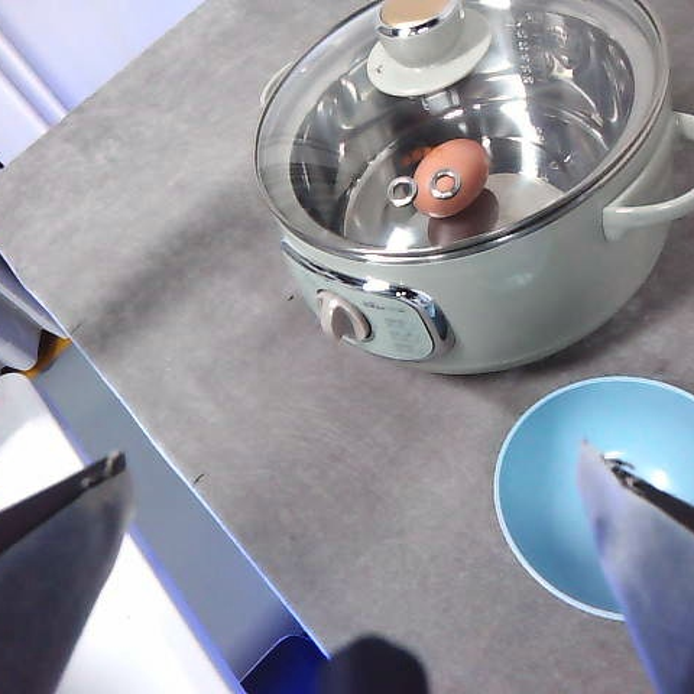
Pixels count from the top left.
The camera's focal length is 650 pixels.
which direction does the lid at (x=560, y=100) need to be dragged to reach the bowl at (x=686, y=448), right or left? right
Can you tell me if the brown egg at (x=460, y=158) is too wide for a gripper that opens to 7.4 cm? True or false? False
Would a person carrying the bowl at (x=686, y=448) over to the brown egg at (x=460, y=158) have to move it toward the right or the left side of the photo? left
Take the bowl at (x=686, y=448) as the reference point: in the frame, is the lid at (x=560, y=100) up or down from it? up
